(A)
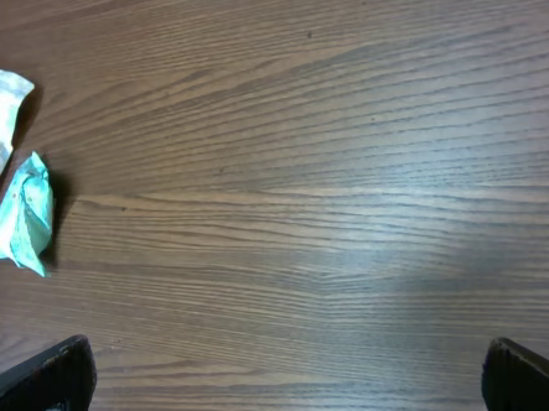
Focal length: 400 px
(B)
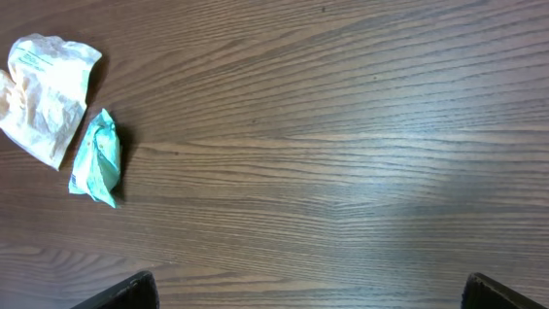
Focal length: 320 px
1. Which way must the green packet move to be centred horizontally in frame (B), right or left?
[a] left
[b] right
b
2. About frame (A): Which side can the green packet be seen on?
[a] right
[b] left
b
